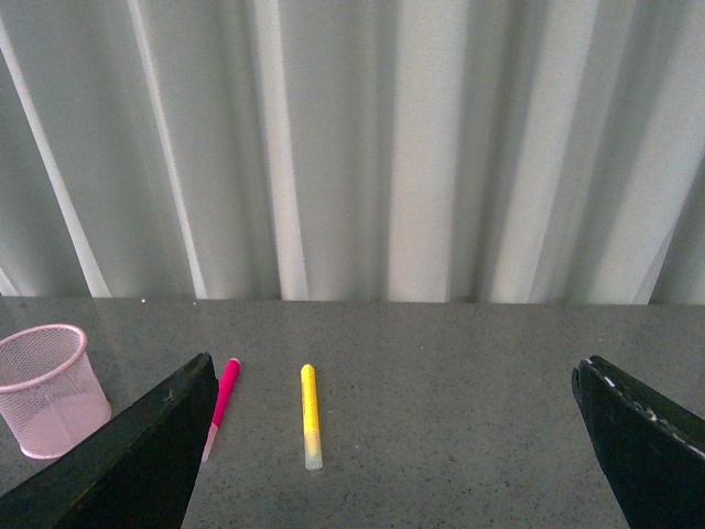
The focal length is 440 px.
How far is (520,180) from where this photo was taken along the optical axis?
0.567 metres

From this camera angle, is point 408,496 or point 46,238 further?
point 46,238

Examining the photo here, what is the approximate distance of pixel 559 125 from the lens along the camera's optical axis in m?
0.520

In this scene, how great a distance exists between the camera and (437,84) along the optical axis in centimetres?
50.8

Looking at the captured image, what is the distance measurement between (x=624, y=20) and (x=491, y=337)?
15.64 inches

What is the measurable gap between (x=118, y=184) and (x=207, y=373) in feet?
1.995

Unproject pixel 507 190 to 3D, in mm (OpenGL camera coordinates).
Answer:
(208, 108, -591)

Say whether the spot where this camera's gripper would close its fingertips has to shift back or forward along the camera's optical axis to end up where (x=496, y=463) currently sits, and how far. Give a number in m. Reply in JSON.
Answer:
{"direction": "forward", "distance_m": 0.303}

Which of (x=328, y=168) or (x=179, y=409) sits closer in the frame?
(x=179, y=409)

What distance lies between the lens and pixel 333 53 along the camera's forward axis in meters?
0.507

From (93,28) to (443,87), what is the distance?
1.383ft

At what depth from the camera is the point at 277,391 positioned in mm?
488

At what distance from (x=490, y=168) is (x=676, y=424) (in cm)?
57.0

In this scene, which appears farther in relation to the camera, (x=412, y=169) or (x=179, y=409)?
(x=412, y=169)

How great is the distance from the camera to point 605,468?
0.292 ft

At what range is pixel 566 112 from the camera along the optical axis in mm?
512

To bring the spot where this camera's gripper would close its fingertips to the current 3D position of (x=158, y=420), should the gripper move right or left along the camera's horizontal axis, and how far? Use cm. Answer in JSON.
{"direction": "left", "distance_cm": 4.2}

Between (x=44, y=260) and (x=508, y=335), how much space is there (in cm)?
69.9

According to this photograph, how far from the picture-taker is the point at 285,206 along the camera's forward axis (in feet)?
1.940

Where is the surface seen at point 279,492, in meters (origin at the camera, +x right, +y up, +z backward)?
(-0.064, -0.194, -0.381)

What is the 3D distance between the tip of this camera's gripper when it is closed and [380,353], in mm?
455

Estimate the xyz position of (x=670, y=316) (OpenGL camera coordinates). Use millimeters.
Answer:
(449, -66, -614)

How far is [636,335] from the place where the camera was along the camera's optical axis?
1.894ft

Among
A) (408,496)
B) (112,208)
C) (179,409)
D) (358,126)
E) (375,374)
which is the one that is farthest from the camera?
(112,208)

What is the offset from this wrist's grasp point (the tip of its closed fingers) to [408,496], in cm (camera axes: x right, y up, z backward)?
(4.0, -17.3, -27.5)

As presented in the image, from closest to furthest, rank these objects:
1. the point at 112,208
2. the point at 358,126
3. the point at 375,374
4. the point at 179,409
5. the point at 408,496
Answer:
the point at 179,409 → the point at 408,496 → the point at 375,374 → the point at 358,126 → the point at 112,208

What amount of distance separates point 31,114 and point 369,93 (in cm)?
40.4
